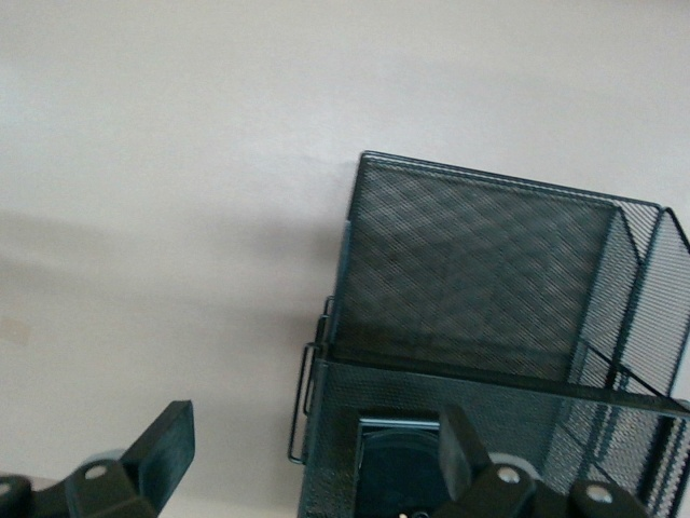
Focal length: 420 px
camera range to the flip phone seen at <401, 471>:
11.1 inches
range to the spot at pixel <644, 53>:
14.6 inches
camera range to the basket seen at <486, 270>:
15.7 inches
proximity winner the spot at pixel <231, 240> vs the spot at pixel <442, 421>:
the spot at pixel <442, 421>
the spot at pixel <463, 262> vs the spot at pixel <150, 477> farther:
the spot at pixel <463, 262>
